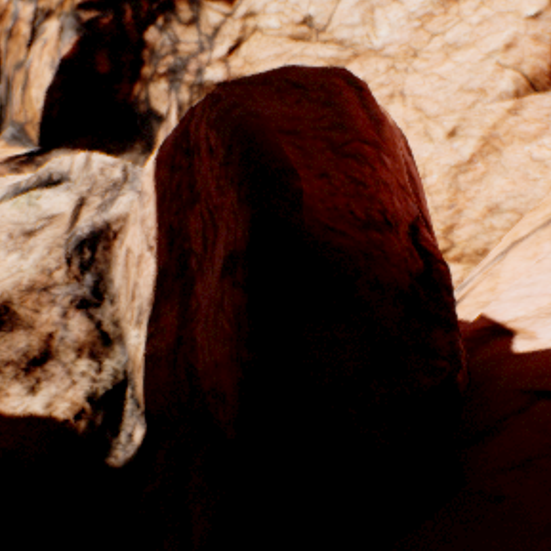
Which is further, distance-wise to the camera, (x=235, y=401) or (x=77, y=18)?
(x=77, y=18)

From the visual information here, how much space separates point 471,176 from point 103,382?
8.65 metres

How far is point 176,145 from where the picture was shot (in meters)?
5.96

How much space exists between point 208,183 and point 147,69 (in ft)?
46.5

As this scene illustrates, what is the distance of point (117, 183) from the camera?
8070 millimetres

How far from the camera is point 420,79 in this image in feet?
49.6

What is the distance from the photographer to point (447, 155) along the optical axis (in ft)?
41.6

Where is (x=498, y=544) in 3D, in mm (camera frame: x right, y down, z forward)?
(1392, 1676, 3505)

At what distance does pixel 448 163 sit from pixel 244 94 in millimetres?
8477

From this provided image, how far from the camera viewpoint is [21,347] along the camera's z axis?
6.48 meters

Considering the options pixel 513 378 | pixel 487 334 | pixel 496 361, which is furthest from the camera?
pixel 487 334

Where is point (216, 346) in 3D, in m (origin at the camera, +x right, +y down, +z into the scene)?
(-0.41, 0.52, 4.37)

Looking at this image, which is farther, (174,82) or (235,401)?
(174,82)

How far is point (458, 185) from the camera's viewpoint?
39.9ft

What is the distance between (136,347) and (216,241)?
84.3 inches

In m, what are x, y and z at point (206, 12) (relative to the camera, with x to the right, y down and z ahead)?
(-1.78, -7.14, 18.33)

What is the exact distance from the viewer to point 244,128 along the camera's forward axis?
14.2 feet

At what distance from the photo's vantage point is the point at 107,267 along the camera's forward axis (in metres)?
7.34

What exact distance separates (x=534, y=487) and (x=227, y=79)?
48.6 feet

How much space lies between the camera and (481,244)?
11251 mm

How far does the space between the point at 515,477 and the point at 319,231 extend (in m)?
2.22

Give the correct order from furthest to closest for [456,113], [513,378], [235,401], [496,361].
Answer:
[456,113], [496,361], [513,378], [235,401]
